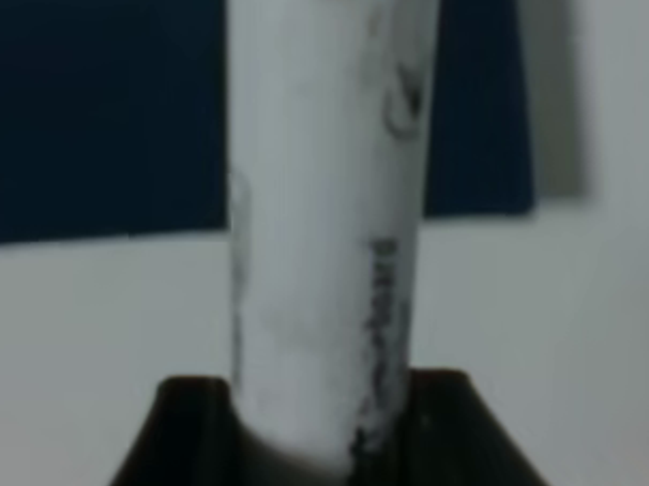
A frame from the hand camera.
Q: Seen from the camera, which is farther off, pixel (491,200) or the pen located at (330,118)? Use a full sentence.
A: Comparing pixel (491,200) with the pen located at (330,118), the object at greater depth is pixel (491,200).
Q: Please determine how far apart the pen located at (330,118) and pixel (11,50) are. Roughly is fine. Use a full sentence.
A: The distance separating the pen located at (330,118) and pixel (11,50) is roughly 173 millimetres.
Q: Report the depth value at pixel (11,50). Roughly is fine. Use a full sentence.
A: The depth of pixel (11,50) is 244 millimetres.
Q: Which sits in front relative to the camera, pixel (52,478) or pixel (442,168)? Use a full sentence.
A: Measured from the camera, the closer of pixel (52,478) and pixel (442,168) is pixel (442,168).
